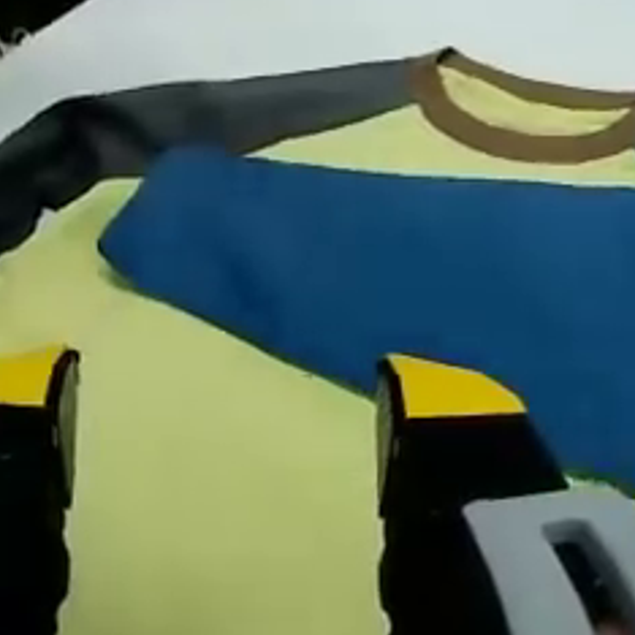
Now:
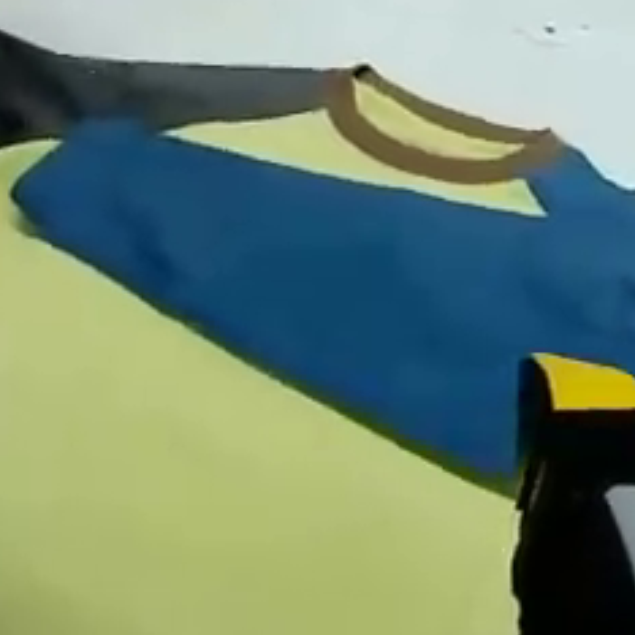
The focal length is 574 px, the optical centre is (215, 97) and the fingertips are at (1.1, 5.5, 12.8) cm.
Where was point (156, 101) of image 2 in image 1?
[237, 122]
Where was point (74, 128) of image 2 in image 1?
[155, 164]
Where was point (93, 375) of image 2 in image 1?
[207, 431]
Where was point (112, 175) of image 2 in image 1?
[201, 208]
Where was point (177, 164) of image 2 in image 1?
[269, 187]
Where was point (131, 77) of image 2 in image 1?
[207, 99]
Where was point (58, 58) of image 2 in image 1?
[127, 92]
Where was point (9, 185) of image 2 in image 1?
[95, 237]
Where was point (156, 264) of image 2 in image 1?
[258, 300]
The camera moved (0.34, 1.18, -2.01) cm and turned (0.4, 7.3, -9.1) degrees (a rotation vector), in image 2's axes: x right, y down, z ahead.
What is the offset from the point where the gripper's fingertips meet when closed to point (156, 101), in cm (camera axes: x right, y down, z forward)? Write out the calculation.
In image 1: (237, 122)
Lens distortion: small
Corrected for the turn = (237, 122) rotated by (-0.4, -7.3, 9.1) degrees = (159, 123)
Parallax in y = 123 − 101 = 22 px
Pixels from centre = 123 − 97 = 26 px
Depth = (focal length × move down − pixels from centre × move ahead) / parallax = (574 × 1.18 − 26 × (-2.01)) / 22 = (677.32 − (-52.26)) / 22 = 729.58 / 22 = 33.2 cm
Right of the camera = (x − centre x) × depth / focal length = (156 − 215) × 33.2 / 574 = -3.4 cm
Down from the camera = (y − centre y) × depth / focal length = (101 − 97) × 33.2 / 574 = 0.2 cm
From the fingertips = (right, down, depth) − fingertips = (-3.4, 0.2, 33.2) − (1.1, 5.5, 12.8) = (-4.5, -5.3, 20.4) cm
Between the fingers? no
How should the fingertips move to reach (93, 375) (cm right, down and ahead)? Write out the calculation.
In image 1: (207, 431)
Lens distortion: too large to triangulate
Depth ≈ 18.9 cm
Right of the camera ≈ -4.5 cm
Down from the camera ≈ 10.2 cm
From the fingertips = (right, down, depth) − fingertips = (-4.5, 10.2, 18.9) − (1.1, 5.5, 12.8) = (-5.6, 4.7, 6.1) cm
Between the fingers? no
